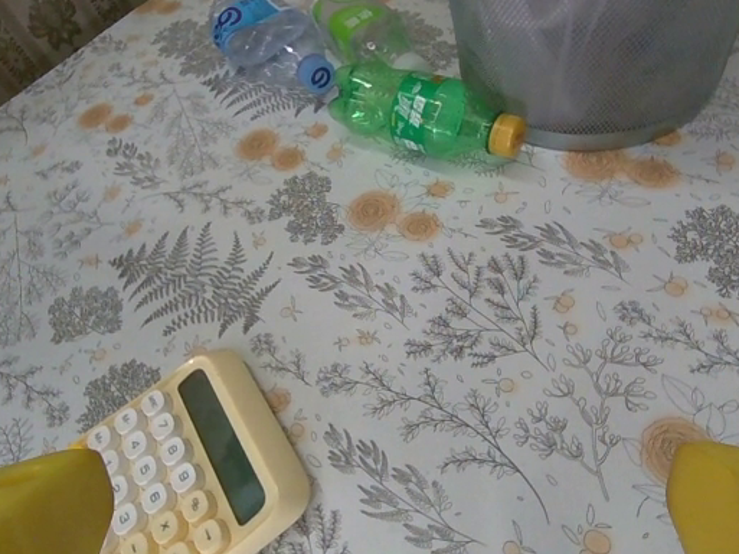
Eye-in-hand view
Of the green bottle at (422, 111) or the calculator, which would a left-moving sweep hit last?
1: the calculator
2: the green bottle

1

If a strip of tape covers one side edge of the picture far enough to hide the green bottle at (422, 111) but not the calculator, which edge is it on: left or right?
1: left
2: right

2

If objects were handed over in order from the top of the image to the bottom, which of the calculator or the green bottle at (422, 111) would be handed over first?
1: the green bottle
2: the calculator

1

